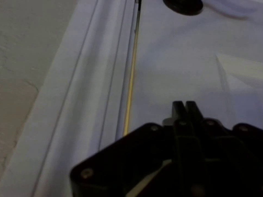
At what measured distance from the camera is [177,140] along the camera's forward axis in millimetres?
99

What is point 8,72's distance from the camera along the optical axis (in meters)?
0.19

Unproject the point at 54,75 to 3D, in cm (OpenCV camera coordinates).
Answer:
(-7.0, -2.2, 19.3)

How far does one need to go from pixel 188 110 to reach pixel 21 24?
19.7 centimetres

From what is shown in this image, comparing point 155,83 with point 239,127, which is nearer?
point 239,127

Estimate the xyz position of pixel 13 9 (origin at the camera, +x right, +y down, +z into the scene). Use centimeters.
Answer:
(-13.1, -9.9, 23.7)

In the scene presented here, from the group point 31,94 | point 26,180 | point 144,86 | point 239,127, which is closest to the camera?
point 239,127

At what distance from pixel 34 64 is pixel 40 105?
4.7 cm

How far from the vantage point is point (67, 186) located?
3.08 inches

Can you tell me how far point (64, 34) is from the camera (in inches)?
8.85

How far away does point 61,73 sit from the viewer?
0.642ft

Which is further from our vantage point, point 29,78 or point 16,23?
point 16,23

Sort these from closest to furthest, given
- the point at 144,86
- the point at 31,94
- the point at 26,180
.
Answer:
1. the point at 26,180
2. the point at 31,94
3. the point at 144,86

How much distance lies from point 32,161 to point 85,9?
0.619 feet

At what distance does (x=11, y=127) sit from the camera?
160 millimetres

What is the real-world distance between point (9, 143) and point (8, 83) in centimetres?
5.6

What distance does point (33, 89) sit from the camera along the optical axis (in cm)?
18.1

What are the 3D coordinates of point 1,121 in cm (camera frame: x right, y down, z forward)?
(-9.7, 1.8, 16.1)

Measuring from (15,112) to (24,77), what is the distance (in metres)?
0.04

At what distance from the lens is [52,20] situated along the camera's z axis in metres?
0.24

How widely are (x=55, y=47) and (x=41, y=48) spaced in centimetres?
1.3

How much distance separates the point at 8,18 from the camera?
0.23m

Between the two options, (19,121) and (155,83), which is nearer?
(19,121)
